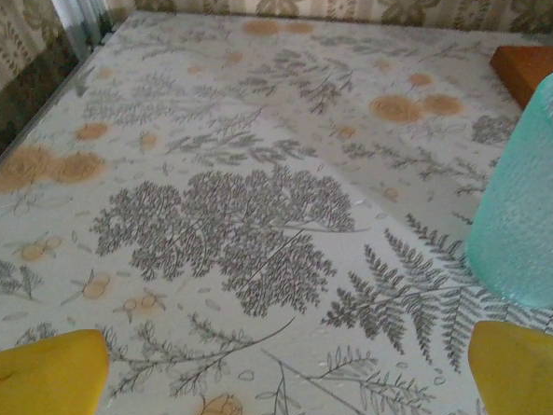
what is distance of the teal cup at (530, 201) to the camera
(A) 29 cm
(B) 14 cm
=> B
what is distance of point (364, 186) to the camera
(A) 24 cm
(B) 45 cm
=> A
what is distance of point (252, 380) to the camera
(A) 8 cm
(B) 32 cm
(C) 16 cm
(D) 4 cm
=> C
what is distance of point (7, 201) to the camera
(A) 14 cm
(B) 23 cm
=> B
